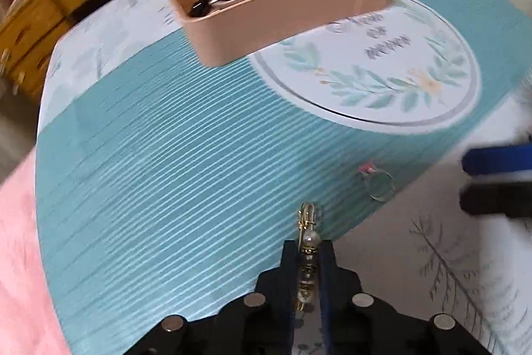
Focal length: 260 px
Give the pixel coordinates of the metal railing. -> There isn't a metal railing in this view.
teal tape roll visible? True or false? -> False.
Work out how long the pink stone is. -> Approximately 0.9 inches.
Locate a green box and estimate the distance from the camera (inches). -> I can't find the green box in this picture.
